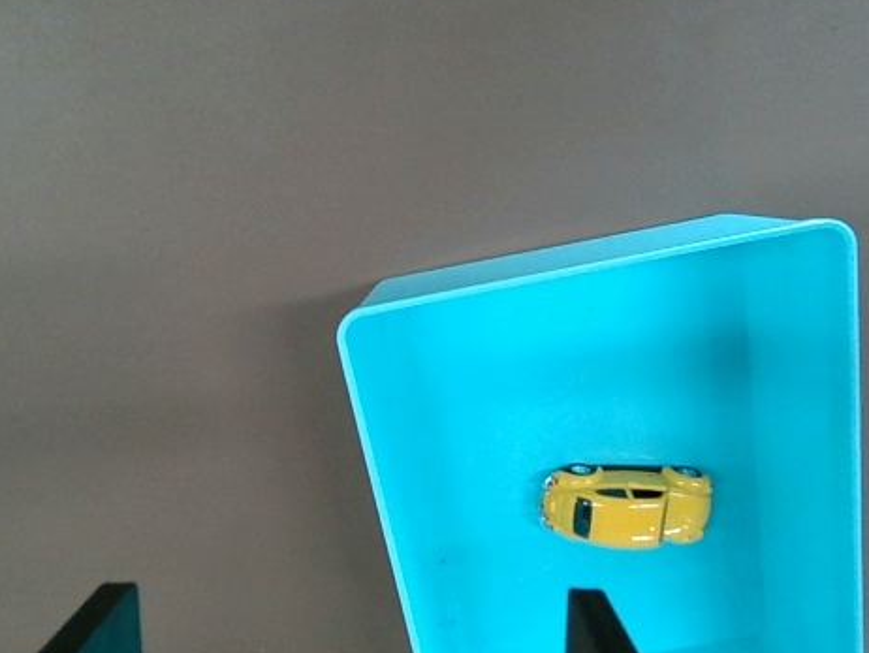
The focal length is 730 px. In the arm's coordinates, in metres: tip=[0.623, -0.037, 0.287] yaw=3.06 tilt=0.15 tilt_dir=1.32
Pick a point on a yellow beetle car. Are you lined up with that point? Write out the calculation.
Yellow beetle car: pixel (625, 507)
Going straight down, the gripper lands at: (395, 313)
Gap right in the image ≈ 0.139 m
Gap up in the image ≈ -0.116 m
Image right, in the arm's axes = (cos(yaw), sin(yaw)) = (cos(3.06), sin(3.06)) = (-0.997, 0.082)
Image up, in the arm's axes = (-sin(yaw), cos(yaw)) = (-0.082, -0.997)
Move = gap right · image right + gap up · image up = 0.139 · (-0.997, 0.082) + (-0.116) · (-0.082, -0.997) = (-0.129, 0.127) m
Goal = tip + move = (0.623, -0.037) + (-0.129, 0.127) = (0.494, 0.090) m
Distance to move = √((-0.129)² + 0.127²) = 0.181 m
Lined up (within 0.02 m)? 0.181 ≥ 0.02, so no
